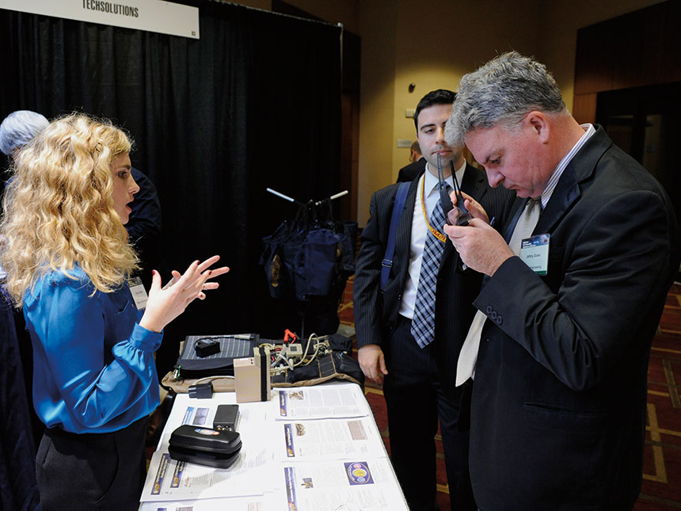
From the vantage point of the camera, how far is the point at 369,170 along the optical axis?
8330 mm

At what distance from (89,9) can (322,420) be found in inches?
98.8

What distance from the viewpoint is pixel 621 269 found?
37.4 inches

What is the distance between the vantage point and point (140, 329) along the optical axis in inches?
45.3

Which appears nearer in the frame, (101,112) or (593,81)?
(101,112)

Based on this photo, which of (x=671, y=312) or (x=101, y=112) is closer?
(x=101, y=112)

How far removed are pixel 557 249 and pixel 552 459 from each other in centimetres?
43

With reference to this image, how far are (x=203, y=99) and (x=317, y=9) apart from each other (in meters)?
4.42

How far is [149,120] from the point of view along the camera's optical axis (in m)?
3.08

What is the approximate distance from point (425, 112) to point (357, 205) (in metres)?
6.80

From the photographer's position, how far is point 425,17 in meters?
7.77

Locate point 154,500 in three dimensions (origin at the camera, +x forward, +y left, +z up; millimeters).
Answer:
(1116, 401, -527)

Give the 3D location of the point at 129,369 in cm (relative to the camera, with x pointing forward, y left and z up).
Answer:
(113, 46, -25)

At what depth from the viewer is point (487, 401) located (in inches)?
48.0

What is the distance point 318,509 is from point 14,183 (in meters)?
1.05

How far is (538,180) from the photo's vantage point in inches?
45.1

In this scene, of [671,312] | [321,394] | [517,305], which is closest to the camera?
[517,305]

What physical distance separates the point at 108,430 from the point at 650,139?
7.26m

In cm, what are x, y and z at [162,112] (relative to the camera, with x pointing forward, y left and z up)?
(316, 108, 87)

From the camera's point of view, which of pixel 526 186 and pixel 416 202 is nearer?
pixel 526 186

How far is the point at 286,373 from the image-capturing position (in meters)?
1.68

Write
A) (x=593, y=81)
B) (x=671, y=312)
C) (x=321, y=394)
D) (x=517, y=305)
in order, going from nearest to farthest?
(x=517, y=305) → (x=321, y=394) → (x=671, y=312) → (x=593, y=81)

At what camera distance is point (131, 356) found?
113 centimetres
